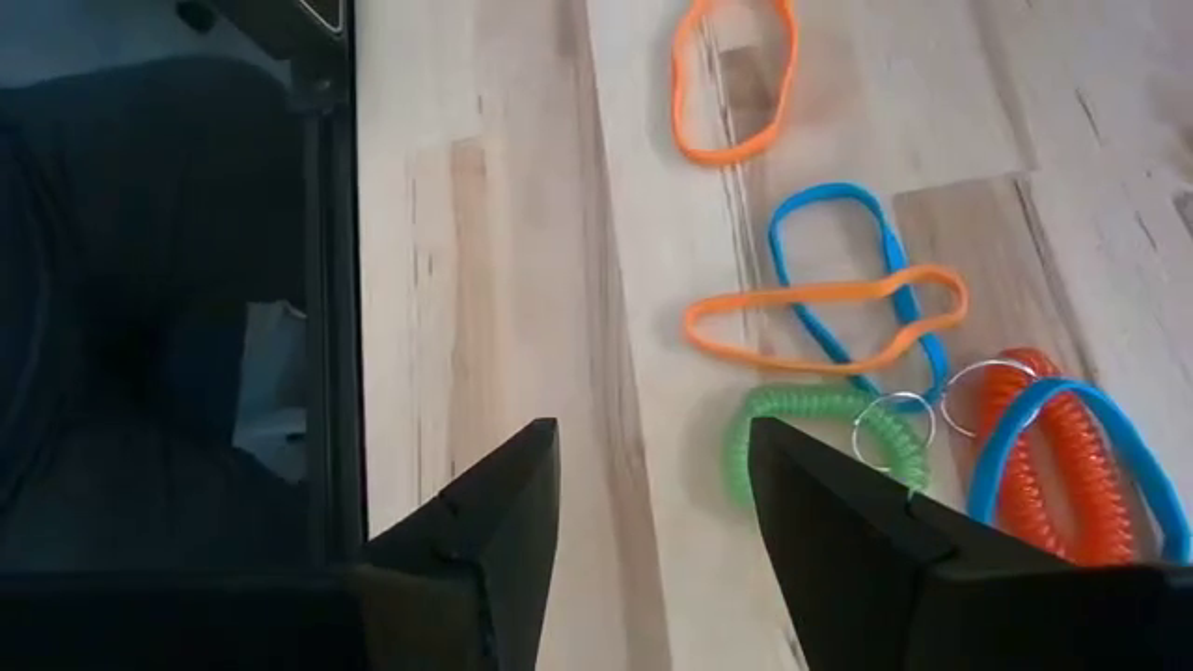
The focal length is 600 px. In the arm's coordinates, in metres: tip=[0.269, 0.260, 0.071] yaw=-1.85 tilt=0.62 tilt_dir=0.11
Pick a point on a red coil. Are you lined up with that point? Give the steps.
Red coil: pixel (1104, 539)
Where the gripper would land if it went straight down: (711, 447)
Offset right in the image ≈ 0.099 m
Offset up in the image ≈ -0.024 m
Image right, in the arm's axes = (cos(yaw), sin(yaw)) = (cos(-1.85), sin(-1.85)) = (-0.276, -0.961)
Image up, in the arm's axes = (-sin(yaw), cos(yaw)) = (0.961, -0.276)
Move = offset right · image right + offset up · image up = 0.099 · (-0.276, -0.961) + (-0.024) · (0.961, -0.276) = (-0.050, -0.089) m
Goal = tip + move = (0.269, 0.260) + (-0.050, -0.089) = (0.219, 0.171) m
Length of the move = √((-0.050)² + (-0.089)²) = 0.102 m
Lined up (within 0.02 m)? 0.102 ≥ 0.02, so no
